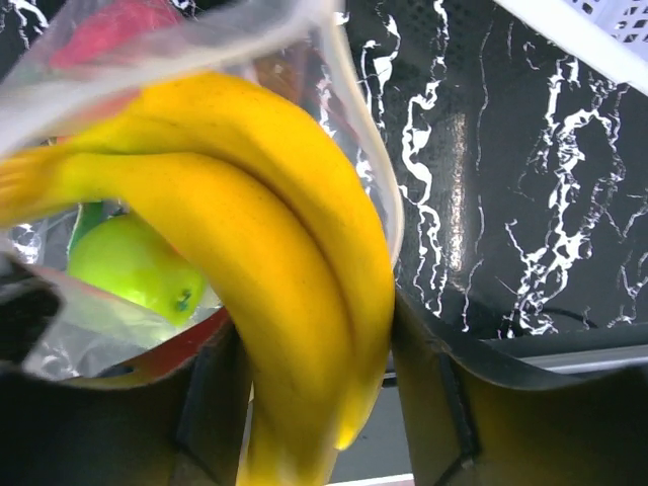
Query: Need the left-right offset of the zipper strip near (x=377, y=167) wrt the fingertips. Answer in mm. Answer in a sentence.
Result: The left/right gap between the gripper fingers and the zipper strip near (x=377, y=167) measures 42 mm to the right.
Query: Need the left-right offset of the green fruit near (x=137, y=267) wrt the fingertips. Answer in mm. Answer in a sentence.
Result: The left/right gap between the gripper fingers and the green fruit near (x=137, y=267) measures 107 mm to the left.
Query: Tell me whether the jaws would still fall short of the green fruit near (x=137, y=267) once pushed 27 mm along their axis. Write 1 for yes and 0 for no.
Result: 1
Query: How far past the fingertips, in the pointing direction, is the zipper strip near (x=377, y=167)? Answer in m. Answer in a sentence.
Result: The axial distance from the jaws to the zipper strip near (x=377, y=167) is 0.177 m.
